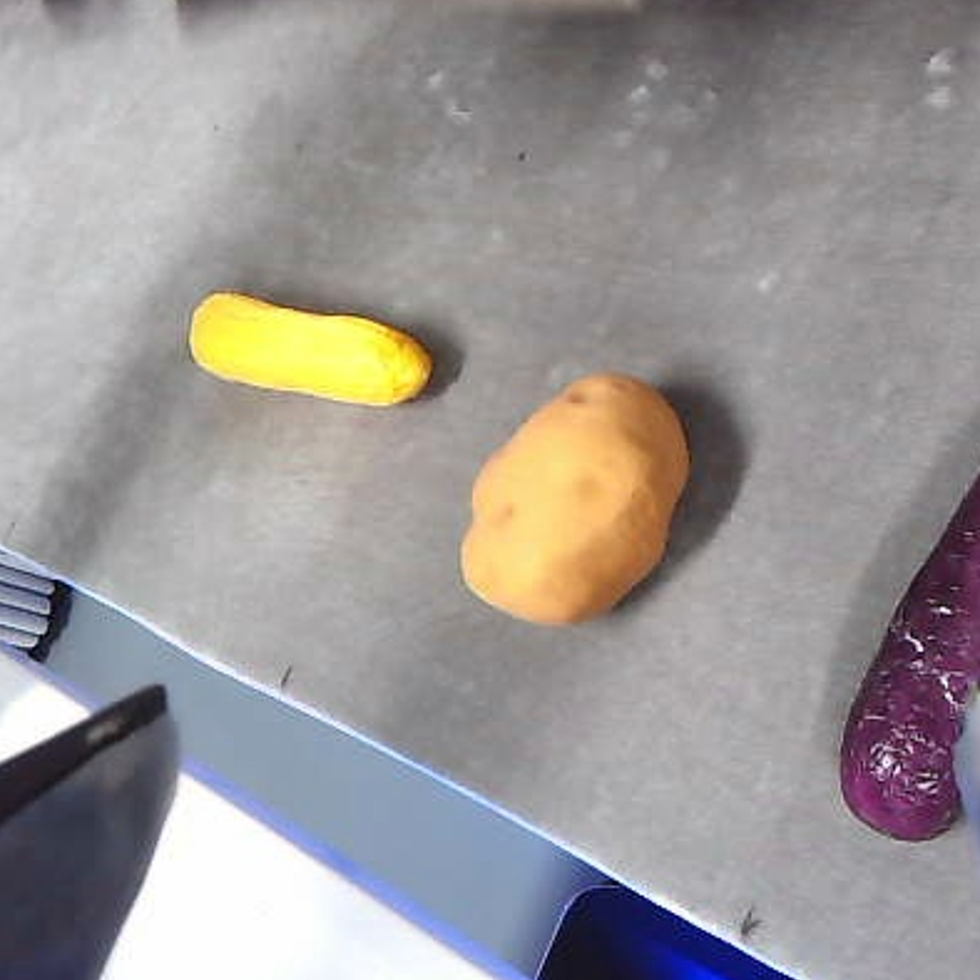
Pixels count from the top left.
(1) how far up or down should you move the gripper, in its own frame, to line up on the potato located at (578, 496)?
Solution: down: 2.2 inches
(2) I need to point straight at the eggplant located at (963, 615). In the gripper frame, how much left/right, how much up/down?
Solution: right: 4.2 inches and down: 2.7 inches
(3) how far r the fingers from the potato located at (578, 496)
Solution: 9.0 inches
